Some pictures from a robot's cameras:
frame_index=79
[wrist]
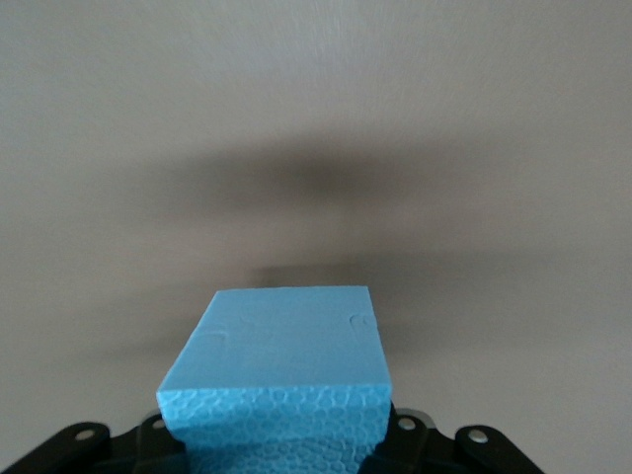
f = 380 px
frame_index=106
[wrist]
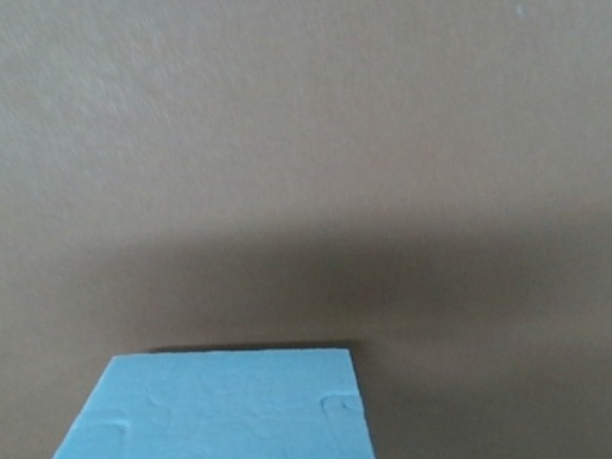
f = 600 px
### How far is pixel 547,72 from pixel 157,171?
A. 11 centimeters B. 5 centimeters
A

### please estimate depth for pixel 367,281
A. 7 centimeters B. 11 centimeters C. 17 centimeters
C

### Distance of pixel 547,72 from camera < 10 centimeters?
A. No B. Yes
A

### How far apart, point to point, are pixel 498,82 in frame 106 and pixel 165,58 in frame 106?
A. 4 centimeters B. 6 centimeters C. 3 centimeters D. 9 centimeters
D

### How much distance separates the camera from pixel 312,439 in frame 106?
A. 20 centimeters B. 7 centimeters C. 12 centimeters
C

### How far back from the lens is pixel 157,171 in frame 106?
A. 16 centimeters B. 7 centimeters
A

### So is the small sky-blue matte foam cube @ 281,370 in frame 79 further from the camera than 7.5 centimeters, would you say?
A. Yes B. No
A

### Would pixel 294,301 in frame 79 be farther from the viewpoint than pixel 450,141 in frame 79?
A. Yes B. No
B

